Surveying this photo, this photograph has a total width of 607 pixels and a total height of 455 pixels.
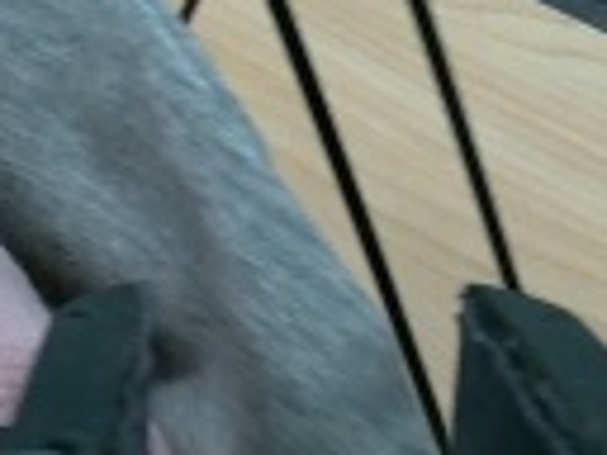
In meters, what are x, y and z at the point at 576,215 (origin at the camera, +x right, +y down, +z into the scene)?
(0.087, -0.003, 0.342)

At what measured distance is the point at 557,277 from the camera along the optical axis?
12.80 inches

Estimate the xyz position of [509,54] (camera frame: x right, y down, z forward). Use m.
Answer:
(0.075, -0.063, 0.392)

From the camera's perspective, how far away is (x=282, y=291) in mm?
121

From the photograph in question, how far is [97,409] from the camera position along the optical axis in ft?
0.248

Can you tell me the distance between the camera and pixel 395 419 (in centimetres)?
11.4

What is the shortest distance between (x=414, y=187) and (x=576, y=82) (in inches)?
3.14

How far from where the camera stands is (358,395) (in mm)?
115

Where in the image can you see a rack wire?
[381,267]

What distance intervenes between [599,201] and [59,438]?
0.976ft

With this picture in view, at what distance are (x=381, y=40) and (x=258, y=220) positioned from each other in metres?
0.285

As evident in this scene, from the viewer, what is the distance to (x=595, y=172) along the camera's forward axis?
0.354 meters

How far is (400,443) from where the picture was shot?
0.114 meters

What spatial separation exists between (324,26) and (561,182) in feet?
0.367

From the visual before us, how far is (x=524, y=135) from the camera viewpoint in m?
0.365
